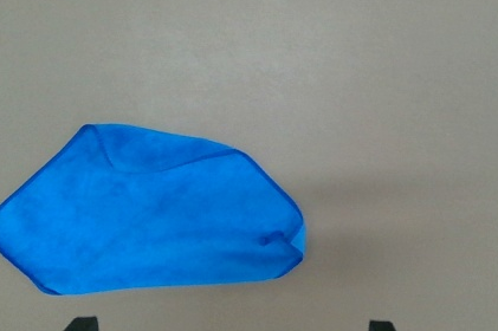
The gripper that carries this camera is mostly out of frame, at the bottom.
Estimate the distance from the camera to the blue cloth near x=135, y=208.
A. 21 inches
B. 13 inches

A

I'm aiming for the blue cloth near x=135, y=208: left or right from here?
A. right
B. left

B

